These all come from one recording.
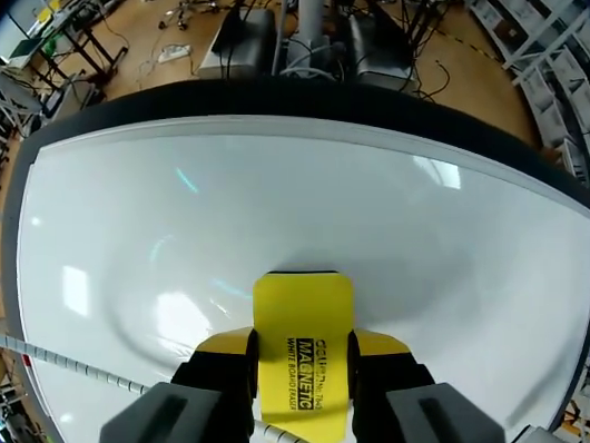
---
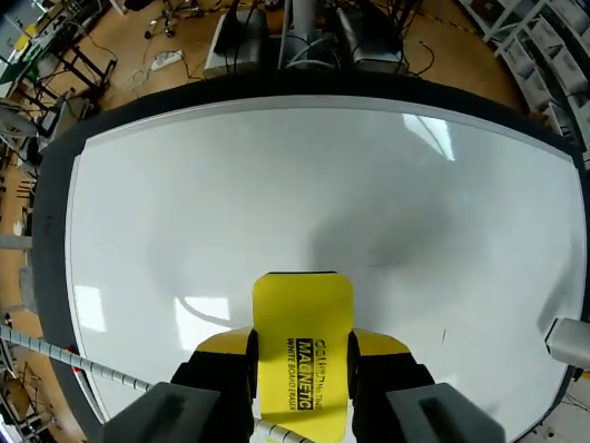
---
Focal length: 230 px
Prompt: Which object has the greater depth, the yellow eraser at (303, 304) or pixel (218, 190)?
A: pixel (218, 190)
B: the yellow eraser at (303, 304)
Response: A: pixel (218, 190)

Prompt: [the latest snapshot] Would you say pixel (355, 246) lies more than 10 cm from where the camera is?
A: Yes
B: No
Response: A: Yes

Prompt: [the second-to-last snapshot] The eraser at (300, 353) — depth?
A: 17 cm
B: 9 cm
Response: B: 9 cm

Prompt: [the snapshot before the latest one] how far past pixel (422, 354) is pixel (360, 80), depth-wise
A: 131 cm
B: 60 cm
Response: B: 60 cm

